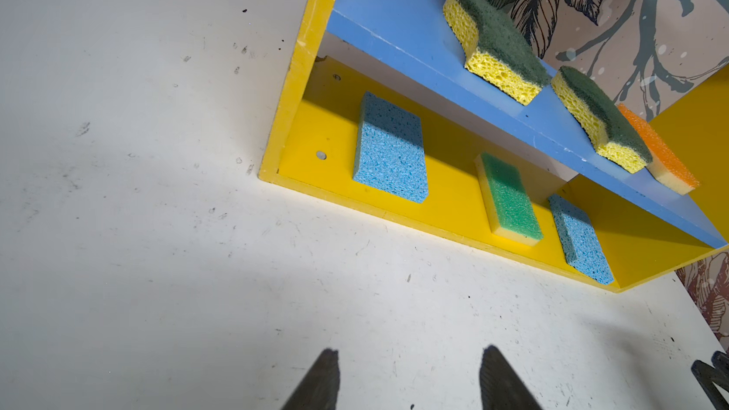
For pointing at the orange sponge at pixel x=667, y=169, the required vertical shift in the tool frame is down.
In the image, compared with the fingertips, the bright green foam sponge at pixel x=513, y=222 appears higher.
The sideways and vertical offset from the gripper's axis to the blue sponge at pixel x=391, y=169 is 0.5 inches left and 0.9 inches down.
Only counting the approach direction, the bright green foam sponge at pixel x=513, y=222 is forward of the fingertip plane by 8.9 inches.
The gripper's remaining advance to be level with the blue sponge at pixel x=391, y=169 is 8.1 inches.
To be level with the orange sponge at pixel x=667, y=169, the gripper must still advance 9.3 inches.
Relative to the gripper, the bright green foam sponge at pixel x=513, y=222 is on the right.
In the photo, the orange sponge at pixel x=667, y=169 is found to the right of the gripper.
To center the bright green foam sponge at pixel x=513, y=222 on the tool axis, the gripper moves 4.9 inches right and 3.8 inches down.
